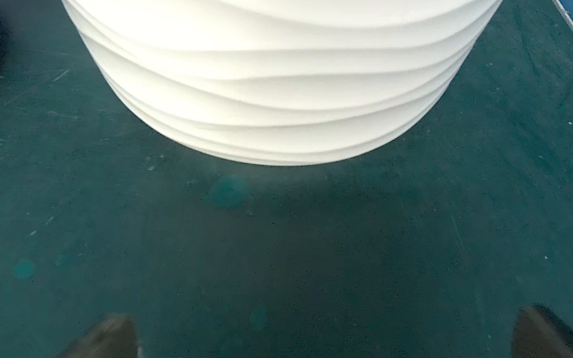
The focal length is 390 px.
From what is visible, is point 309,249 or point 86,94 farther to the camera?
point 86,94

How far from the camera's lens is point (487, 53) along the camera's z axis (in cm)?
23.9

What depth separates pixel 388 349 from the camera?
0.166 meters

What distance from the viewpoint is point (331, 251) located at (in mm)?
182

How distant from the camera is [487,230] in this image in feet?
0.622

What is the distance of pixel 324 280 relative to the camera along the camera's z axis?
0.176m

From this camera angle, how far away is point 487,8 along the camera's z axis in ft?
0.383

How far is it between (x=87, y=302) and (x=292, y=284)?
8.3cm

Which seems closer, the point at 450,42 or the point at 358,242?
the point at 450,42

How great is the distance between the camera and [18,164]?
0.191 m

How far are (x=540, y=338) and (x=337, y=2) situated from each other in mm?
88

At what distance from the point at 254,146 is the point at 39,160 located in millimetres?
113

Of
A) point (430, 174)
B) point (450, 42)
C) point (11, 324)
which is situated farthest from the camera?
point (430, 174)

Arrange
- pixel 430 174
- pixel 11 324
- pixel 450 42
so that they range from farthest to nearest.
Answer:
pixel 430 174 > pixel 11 324 > pixel 450 42

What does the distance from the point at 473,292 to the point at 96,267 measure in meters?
0.164

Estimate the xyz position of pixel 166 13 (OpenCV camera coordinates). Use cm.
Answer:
(-3.1, -4.0, 9.8)

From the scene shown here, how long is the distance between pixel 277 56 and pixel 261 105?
0.076ft

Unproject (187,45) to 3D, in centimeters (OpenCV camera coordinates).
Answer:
(-2.7, -3.5, 10.5)

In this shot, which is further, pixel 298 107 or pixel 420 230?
pixel 420 230

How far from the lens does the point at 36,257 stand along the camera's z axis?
0.174 meters

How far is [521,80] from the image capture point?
9.10 inches

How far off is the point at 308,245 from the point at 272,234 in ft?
0.057

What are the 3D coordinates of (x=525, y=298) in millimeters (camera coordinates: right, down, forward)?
(108, 49, 177)
